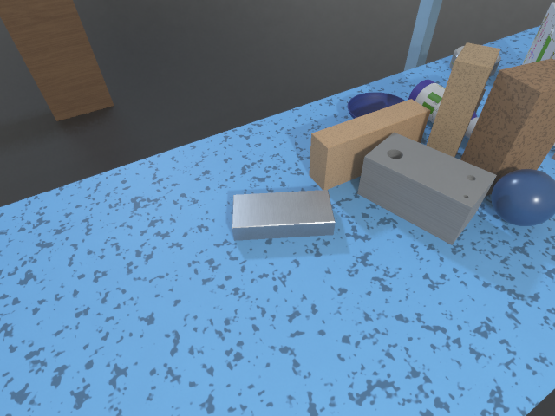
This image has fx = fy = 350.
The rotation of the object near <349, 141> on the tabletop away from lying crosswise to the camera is 29°.
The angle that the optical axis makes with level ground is 46°.
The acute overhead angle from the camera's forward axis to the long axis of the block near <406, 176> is 46°.
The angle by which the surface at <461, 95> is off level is 90°.
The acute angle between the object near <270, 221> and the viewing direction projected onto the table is 88°.
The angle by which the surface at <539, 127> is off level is 90°.
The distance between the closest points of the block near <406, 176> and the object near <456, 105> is 0.042 metres.
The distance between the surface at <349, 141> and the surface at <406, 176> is 0.082 metres.
